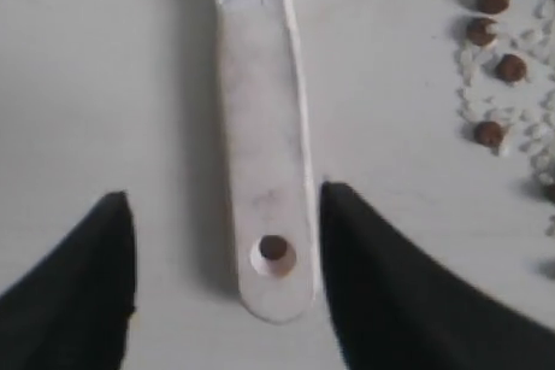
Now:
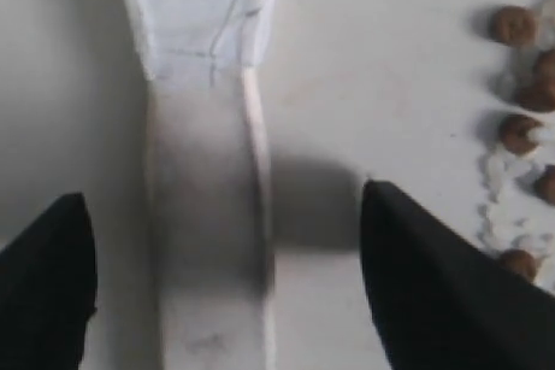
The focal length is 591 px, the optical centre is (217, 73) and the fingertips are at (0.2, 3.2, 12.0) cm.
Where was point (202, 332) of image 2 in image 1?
[261, 189]
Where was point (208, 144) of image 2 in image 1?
[260, 46]
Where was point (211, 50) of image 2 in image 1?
out of view
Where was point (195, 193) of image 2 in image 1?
[252, 83]
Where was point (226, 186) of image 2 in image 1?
[273, 76]
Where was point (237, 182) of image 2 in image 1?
[281, 74]
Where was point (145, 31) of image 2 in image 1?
out of view
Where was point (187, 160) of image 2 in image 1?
[246, 59]
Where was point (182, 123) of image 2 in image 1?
[242, 32]
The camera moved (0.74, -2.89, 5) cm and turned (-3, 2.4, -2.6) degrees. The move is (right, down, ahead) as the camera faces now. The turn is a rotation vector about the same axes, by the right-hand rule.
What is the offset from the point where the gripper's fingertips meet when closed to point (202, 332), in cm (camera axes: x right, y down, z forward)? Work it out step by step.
Same point in image 1: (261, 189)
Lens distortion: small
Without the rotation = (261, 189) rotated by (3, -2.4, 2.6) degrees = (231, 158)
Disparity in y = 158 - 332 = -174 px
Pixels from centre = 158 - 73 = 85 px
Depth = (focal length × move down - pixels from centre × move ahead) / disparity = (591 × (-2.89) - 85 × 5) / (-174) = (-1707.99 - 425) / (-174) = -2132.99 / (-174) = 12.3 cm
Right of the camera = (x - centre x) × depth / focal length = (202 - 217) × 12.3 / 591 = -0.3 cm
Down from the camera = (y - centre y) × depth / focal length = (332 - 73) × 12.3 / 591 = 5.4 cm
From the fingertips = (right, down, depth) - fingertips = (-0.3, 5.4, 12.3) - (0.2, 3.2, 12.0) = (-0.5, 2.2, 0.3) cm
If I closed now, would that point be between the fingertips? no
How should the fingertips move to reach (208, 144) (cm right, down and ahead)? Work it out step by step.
Same point in image 1: (260, 46)
Lens distortion: small
Without the rotation = (260, 46) rotated by (3, -2.4, 2.6) degrees = (237, 16)
Disparity in y = 16 - 144 = -128 px
Pixels from centre = 16 - 73 = -57 px
Depth = (focal length × move down - pixels from centre × move ahead) / disparity = (591 × (-2.89) - (-57) × 5) / (-128) = (-1707.99 - (-285)) / (-128) = -1422.99 / (-128) = 11.1 cm
Right of the camera = (x - centre x) × depth / focal length = (208 - 217) × 11.1 / 591 = -0.2 cm
Down from the camera = (y - centre y) × depth / focal length = (144 - 73) × 11.1 / 591 = 1.3 cm
From the fingertips = (right, down, depth) - fingertips = (-0.2, 1.3, 11.1) - (0.2, 3.2, 12.0) = (-0.4, -1.9, -0.9) cm
If I closed now, would that point be between the fingertips? no
